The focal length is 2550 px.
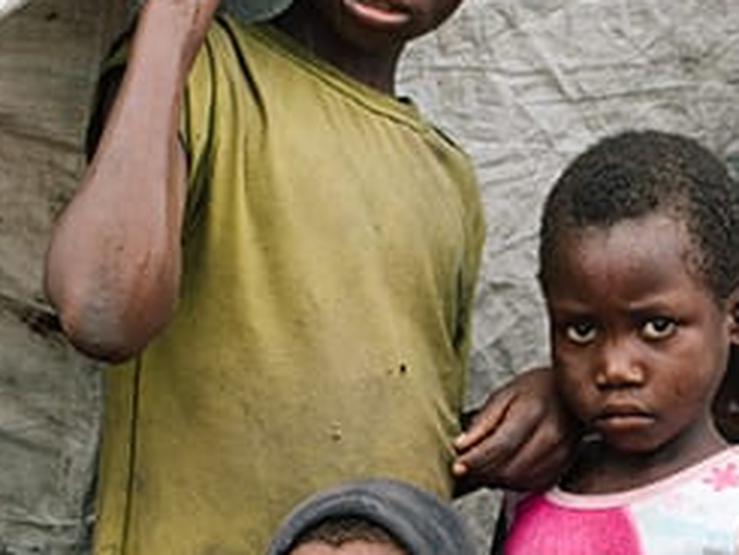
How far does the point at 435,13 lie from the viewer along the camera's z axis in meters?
2.74

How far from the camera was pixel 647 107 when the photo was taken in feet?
10.6

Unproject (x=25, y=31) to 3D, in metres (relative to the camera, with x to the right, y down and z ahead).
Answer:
(-0.37, -0.27, 2.79)

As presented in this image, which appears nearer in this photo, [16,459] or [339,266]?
[339,266]

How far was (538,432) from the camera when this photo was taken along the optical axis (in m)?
2.75

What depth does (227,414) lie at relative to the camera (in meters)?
2.64

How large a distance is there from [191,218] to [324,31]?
0.98 feet

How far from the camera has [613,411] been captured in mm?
2661

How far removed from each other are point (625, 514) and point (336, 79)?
1.84 feet

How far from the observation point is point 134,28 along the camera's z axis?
2.55 m

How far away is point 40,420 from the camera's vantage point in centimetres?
312

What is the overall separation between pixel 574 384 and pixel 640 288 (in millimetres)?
128

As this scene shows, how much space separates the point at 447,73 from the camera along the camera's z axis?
3.26 meters

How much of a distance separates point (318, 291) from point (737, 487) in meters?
0.48

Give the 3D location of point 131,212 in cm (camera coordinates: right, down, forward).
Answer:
(-22, -6, 242)

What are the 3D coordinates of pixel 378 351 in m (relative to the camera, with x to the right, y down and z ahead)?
(0.01, 0.08, 2.68)

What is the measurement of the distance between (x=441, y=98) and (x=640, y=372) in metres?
0.73

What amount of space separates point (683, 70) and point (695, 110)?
0.18 feet

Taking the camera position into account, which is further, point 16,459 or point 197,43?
point 16,459

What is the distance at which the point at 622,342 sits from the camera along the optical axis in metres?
2.67
